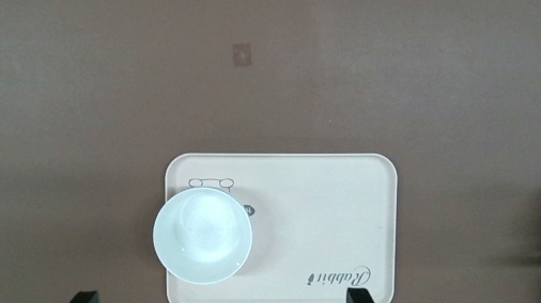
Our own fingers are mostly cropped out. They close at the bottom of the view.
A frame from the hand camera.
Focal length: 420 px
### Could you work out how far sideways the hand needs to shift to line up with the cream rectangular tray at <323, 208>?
4.2 inches to the right, more or less.

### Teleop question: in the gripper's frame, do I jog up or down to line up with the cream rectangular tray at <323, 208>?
Move down.

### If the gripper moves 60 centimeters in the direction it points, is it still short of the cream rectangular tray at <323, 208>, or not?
No

